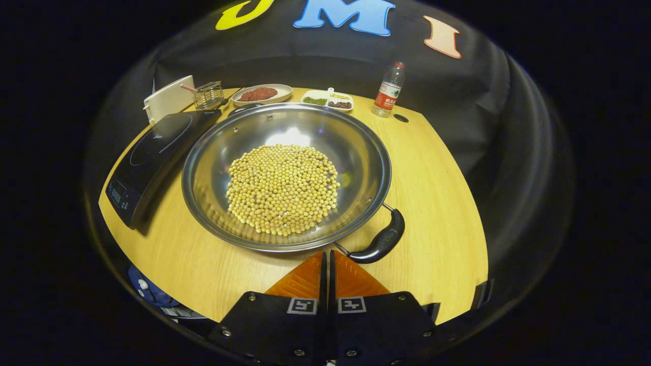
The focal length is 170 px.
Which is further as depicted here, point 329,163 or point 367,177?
point 329,163

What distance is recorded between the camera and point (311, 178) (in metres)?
0.231

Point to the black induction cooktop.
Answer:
[152,152]

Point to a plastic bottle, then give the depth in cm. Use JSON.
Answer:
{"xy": [389, 90], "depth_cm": 35.8}

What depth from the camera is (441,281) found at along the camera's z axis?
6.14 inches

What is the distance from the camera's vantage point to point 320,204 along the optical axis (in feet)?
0.686

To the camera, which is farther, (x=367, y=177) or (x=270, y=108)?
(x=270, y=108)

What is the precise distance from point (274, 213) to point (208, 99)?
0.530 m

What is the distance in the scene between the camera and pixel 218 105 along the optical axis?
15.32 inches

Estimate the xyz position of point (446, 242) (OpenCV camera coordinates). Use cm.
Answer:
(19.4, 10.2, 19.9)

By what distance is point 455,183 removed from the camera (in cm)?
29.3

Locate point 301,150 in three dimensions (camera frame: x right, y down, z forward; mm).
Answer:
(-42, -67, 261)

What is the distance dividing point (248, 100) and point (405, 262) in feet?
1.900

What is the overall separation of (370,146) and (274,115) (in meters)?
0.171

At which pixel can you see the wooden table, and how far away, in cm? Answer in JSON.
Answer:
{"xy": [437, 203], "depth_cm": 25.0}

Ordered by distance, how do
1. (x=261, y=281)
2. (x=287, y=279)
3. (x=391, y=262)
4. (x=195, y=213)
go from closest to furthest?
(x=287, y=279) < (x=195, y=213) < (x=261, y=281) < (x=391, y=262)

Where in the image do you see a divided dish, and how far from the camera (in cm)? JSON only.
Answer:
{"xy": [328, 100], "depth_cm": 44.9}

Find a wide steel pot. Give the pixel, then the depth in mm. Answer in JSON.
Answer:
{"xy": [358, 152], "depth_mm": 229}

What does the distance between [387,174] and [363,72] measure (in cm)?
53.9

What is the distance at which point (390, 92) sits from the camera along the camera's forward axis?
36.1cm

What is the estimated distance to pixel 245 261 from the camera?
15.9 centimetres

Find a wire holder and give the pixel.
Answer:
[208, 94]

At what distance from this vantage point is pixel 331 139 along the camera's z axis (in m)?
0.258
